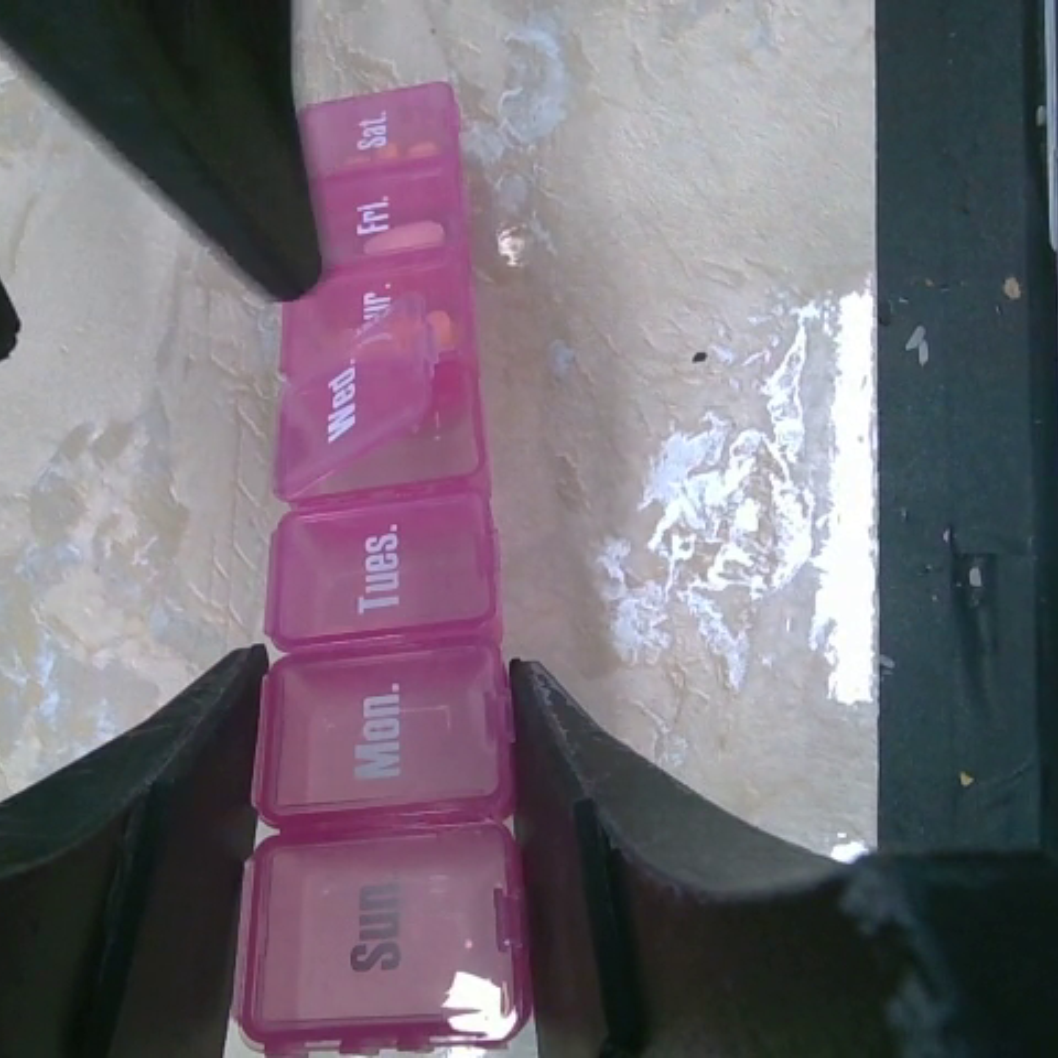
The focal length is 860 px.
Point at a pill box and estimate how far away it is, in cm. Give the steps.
Position in the image: (375, 739)
Opposite edges: (375, 653), (387, 825)
Size in pixels = √((387 − 375)² + (825 − 653)²) = 172 px
Actual size ≈ 2.6 cm
Depth = focal length × actual size ÷ size in pixels = 860 × 2.6 ÷ 172 = 13.0 cm
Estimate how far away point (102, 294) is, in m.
0.243
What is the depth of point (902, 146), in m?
0.195
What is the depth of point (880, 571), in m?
0.188
